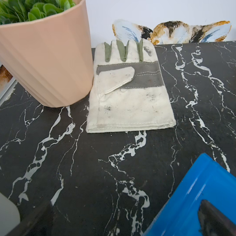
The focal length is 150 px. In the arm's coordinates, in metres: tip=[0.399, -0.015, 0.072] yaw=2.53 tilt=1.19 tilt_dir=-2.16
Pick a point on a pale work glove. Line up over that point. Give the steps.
Pale work glove: pixel (131, 92)
Where the gripper would land: (129, 226)
Error right in the image ≈ 0.005 m
Error up in the image ≈ 0.181 m
Image right, in the arm's axes = (cos(yaw), sin(yaw)) = (cos(2.53), sin(2.53)) = (-0.819, 0.574)
Image up, in the arm's axes = (-sin(yaw), cos(yaw)) = (-0.574, -0.819)
Move = error right * image right + error up * image up = 0.005 * (-0.819, 0.574) + 0.181 * (-0.574, -0.819) = (-0.108, -0.145) m
New position = tip + move = (0.399, -0.015) + (-0.108, -0.145) = (0.291, -0.160) m
Length of the move = sqrt((-0.108)^2 + (-0.145)^2) = 0.181 m
Already lined up (within 0.02 m)? 0.181 >= 0.02, so no
